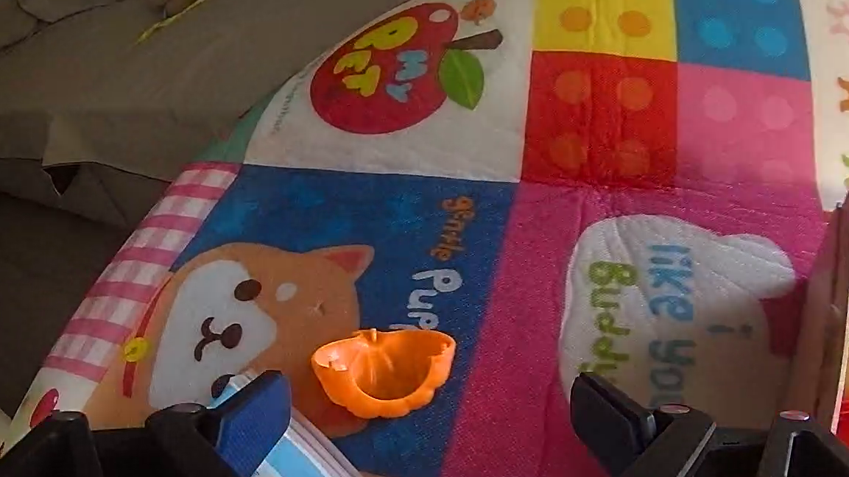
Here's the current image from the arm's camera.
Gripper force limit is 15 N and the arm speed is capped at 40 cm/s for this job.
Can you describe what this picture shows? A small orange plastic object lies on a colourful cartoon-printed mat, with dark gripper fingers at the bottom of the view.
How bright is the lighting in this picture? Fairly dim
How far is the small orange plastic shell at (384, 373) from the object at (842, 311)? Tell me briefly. approx 18.4 cm
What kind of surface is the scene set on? A colourful cartoon-printed mat
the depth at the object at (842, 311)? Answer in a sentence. The object at (842, 311) sits about 15.4 cm away.
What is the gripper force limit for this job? 15 N
